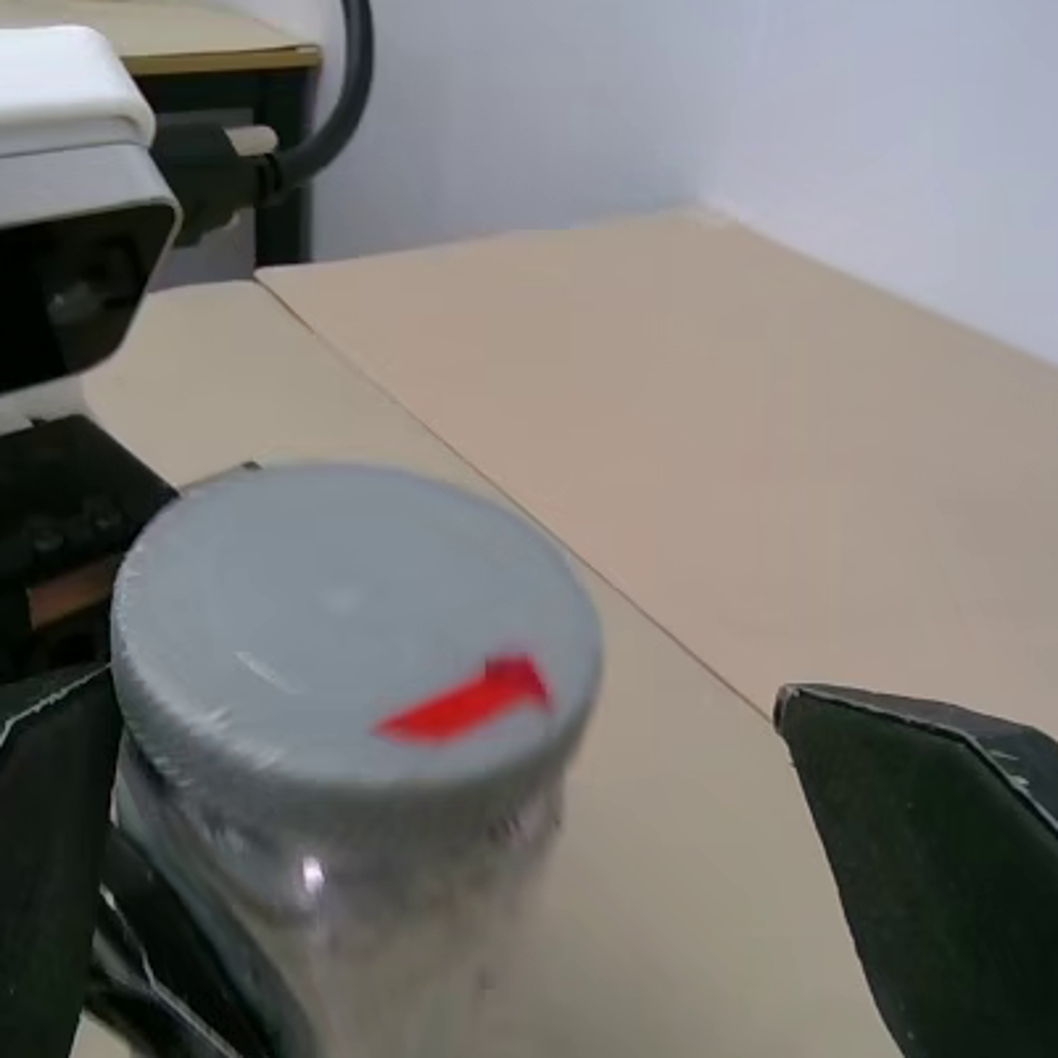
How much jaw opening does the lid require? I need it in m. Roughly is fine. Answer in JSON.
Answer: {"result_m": 0.05}
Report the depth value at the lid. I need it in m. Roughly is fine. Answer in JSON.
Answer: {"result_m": 0.10}
